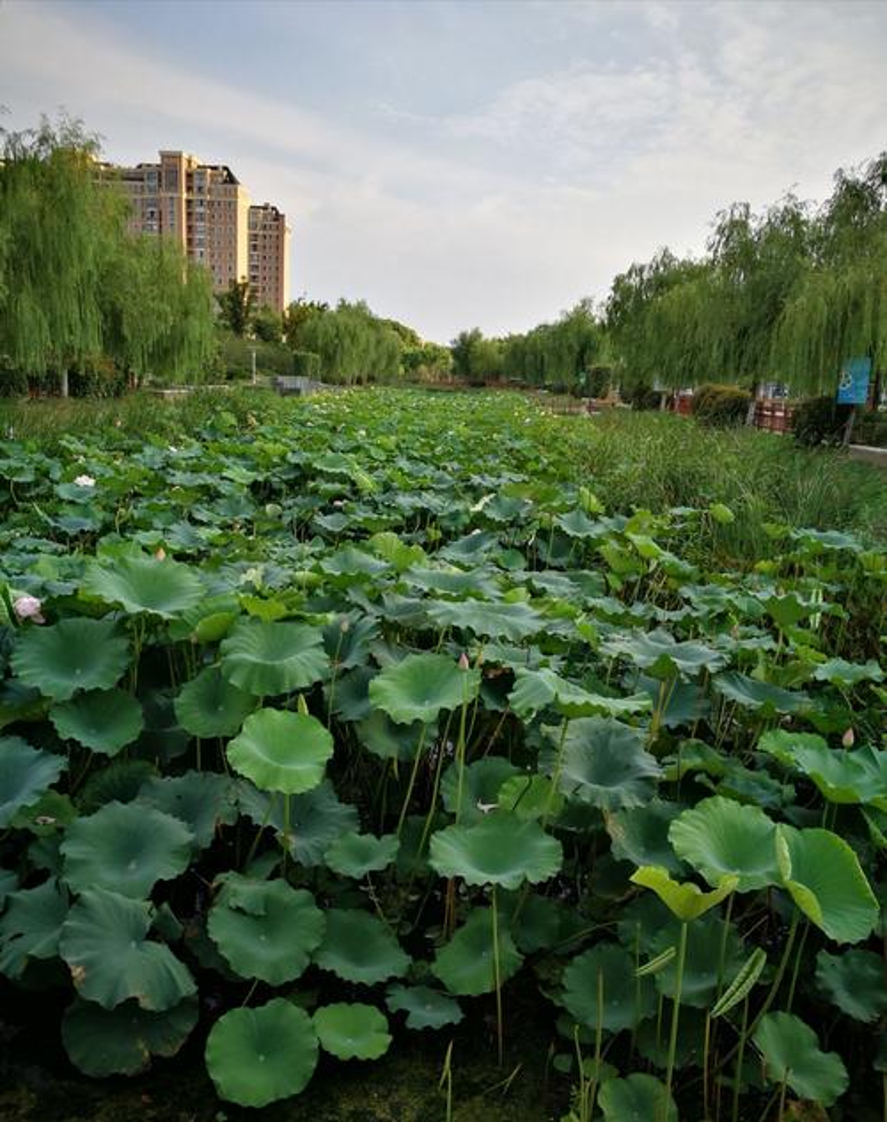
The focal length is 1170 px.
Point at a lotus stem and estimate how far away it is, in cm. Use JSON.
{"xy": [497, 977], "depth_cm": 433.3}
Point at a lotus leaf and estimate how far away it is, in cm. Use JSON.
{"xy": [566, 696], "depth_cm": 456.6}
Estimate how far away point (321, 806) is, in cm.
488.9
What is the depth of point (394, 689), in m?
4.999
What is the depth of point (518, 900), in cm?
470.2
